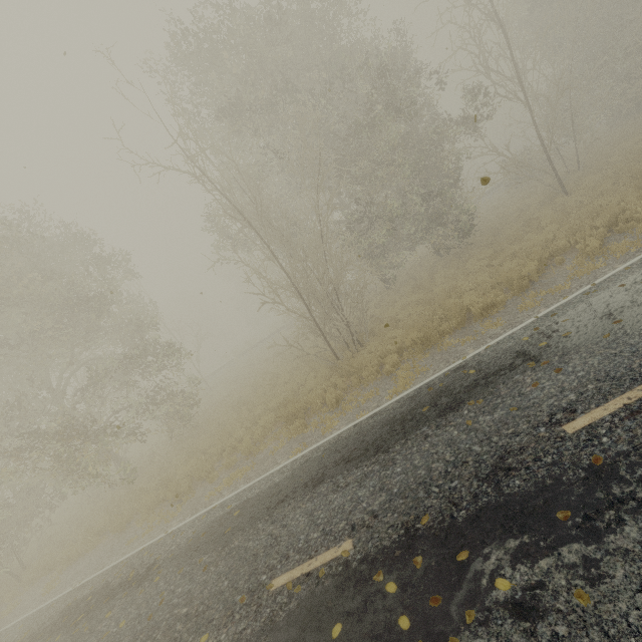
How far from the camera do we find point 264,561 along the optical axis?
5.66 metres

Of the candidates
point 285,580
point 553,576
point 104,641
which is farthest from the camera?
point 104,641

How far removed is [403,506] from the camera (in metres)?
4.92

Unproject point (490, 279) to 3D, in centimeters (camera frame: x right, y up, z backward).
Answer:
(612, 151, -1162)

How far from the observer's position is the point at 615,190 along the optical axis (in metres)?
12.7

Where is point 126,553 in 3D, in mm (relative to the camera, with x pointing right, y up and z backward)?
(-5976, -7150, -9883)

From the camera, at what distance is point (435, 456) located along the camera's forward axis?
545 cm

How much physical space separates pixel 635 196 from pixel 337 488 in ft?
41.6

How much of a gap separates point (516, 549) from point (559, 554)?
1.33 feet

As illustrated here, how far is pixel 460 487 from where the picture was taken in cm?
462

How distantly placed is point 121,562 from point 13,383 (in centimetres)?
1212

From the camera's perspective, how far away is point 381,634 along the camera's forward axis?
3566mm

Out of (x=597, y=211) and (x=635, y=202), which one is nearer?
(x=635, y=202)

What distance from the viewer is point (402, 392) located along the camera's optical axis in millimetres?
8586

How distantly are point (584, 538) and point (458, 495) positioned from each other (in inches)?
58.4

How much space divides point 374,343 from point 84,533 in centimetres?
1345

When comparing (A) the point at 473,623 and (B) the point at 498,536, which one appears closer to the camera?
(A) the point at 473,623

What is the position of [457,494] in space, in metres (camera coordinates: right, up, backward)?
(1.94, -2.45, -4.55)

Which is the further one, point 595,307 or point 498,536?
point 595,307

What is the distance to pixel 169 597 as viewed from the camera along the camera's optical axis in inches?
250

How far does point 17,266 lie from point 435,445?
52.3ft

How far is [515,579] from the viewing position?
329cm

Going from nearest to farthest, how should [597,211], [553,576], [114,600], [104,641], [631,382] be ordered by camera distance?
[553,576] < [631,382] < [104,641] < [114,600] < [597,211]
